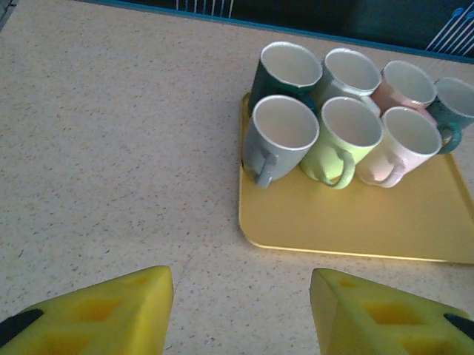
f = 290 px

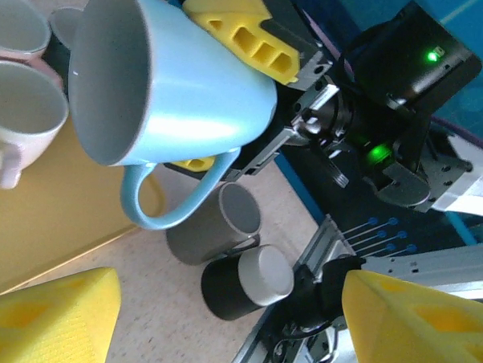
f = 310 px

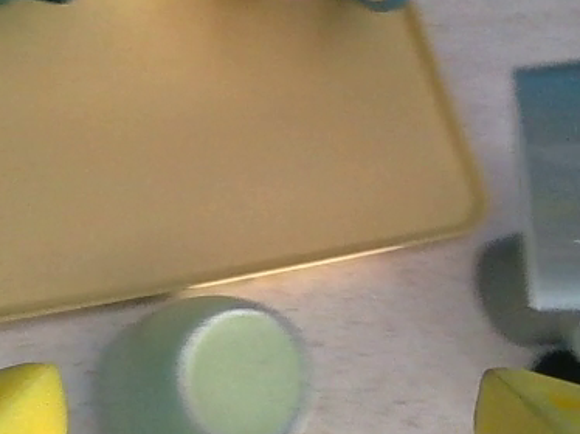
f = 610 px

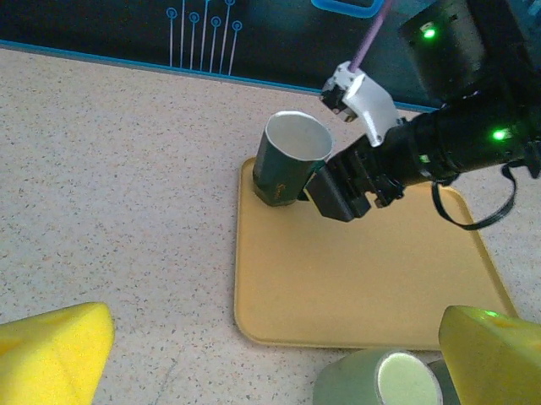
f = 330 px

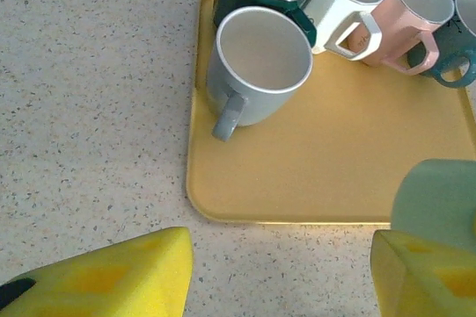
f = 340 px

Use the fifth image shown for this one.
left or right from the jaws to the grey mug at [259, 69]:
left
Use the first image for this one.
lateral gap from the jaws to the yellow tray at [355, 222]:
6.3 inches to the right
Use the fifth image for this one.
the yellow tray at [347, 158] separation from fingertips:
11.7 inches
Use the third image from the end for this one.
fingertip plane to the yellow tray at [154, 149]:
10.3 inches
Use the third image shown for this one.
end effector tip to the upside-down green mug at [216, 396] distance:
5.6 inches
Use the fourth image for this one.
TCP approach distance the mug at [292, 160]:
10.8 inches
